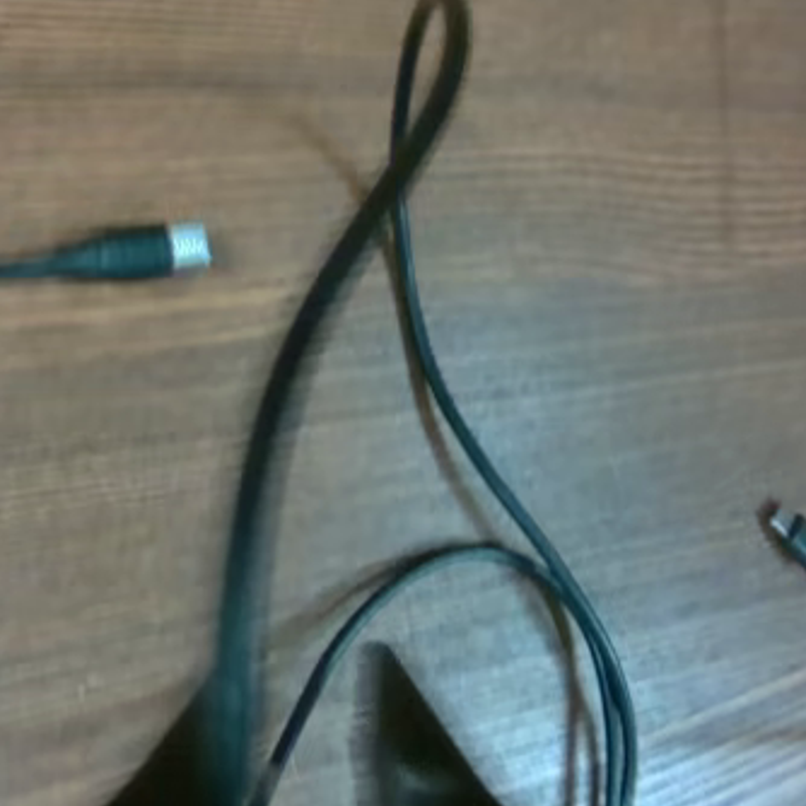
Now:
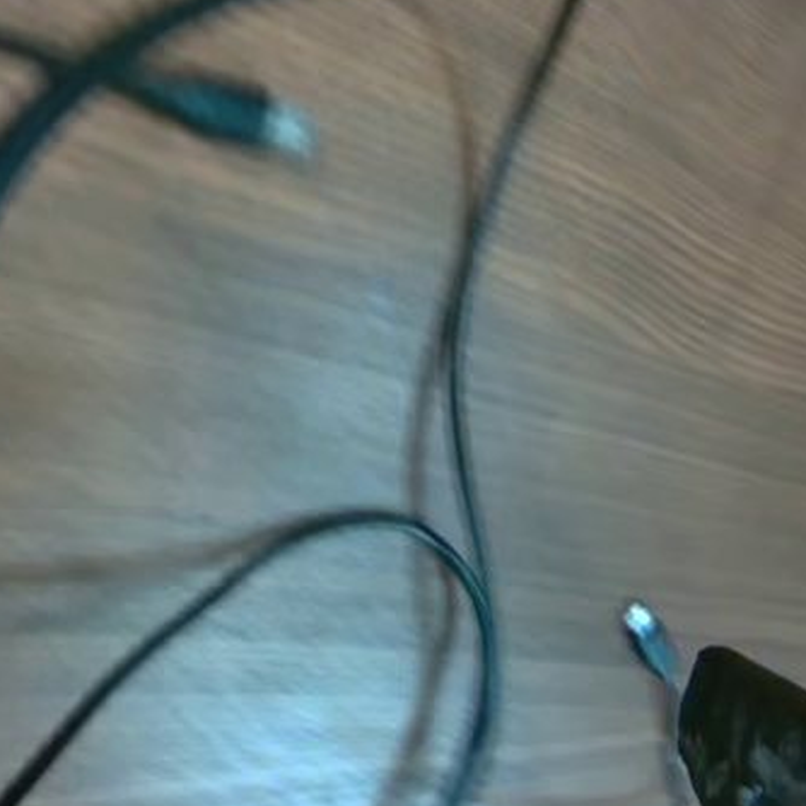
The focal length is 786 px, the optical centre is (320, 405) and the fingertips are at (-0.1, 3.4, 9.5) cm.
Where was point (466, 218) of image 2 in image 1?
[394, 244]
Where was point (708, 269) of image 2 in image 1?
[683, 181]
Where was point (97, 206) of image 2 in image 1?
[58, 377]
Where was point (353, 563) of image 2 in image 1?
[432, 596]
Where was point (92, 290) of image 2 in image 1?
[85, 447]
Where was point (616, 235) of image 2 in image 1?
[566, 193]
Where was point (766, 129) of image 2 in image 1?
[686, 26]
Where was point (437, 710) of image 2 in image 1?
[583, 705]
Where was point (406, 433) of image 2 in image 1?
[432, 456]
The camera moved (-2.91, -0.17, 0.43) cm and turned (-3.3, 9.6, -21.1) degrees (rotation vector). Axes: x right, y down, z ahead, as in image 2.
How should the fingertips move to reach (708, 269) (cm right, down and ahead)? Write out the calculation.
In image 1: (683, 181)
Lens distortion: small
Without the rotation = (683, 181) rotated by (3.3, -9.6, 21.1) degrees = (599, 265)
Parallax in x = 599 - 708 = -109 px
Pixels from centre = 599 - 320 = 279 px
Depth = (focal length * move right - pixels from centre * move ahead) / parallax = (786 * (-2.91) - 279 * 0.43) / (-109) = (-2287.26 - 119.97) / (-109) = -2407.23 / (-109) = 22.1 cm
Right of the camera = (x - centre x) * depth / focal length = (708 - 320) * 22.1 / 786 = 10.9 cm
Down from the camera = (y - centre y) * depth / focal length = (269 - 405) * 22.1 / 786 = -3.8 cm
From the fingertips = (right, down, depth) - fingertips = (10.9, -3.8, 22.1) - (-0.1, 3.4, 9.5) = (11.0, -7.2, 12.6) cm
Between the fingers? no
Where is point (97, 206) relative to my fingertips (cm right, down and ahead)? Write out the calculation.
In image 1: (58, 377)
Lens distortion: small
Without the rotation = (58, 377) rotated by (3.3, -9.6, 21.1) degrees = (-59, 203)
Parallax in x = -59 - 97 = -156 px
Pixels from centre = -59 - 320 = -379 px
Depth = (focal length * move right - pixels from centre * move ahead) / parallax = (786 * (-2.91) - (-379) * 0.43) / (-156) = (-2287.26 - (-162.97)) / (-156) = -2124.29 / (-156) = 13.6 cm
Right of the camera = (x - centre x) * depth / focal length = (97 - 320) * 13.6 / 786 = -3.9 cm
Down from the camera = (y - centre y) * depth / focal length = (206 - 405) * 13.6 / 786 = -3.4 cm
From the fingertips = (right, down, depth) - fingertips = (-3.9, -3.4, 13.6) - (-0.1, 3.4, 9.5) = (-3.8, -6.8, 4.1) cm
Between the fingers? no
